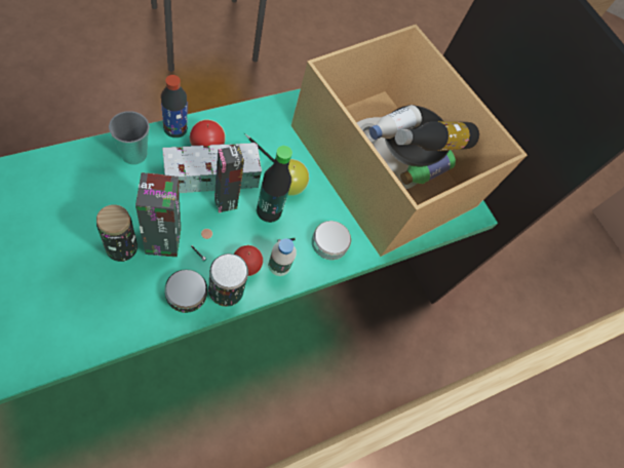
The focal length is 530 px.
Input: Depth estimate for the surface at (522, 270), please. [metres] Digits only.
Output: 2.160
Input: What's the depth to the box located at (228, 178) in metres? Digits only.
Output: 1.048
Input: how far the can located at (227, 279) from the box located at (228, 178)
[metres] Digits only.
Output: 0.208
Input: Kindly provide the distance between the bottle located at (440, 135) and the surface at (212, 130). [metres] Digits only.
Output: 0.492
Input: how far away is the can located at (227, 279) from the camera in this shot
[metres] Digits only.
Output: 0.985
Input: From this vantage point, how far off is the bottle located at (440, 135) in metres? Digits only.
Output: 1.091
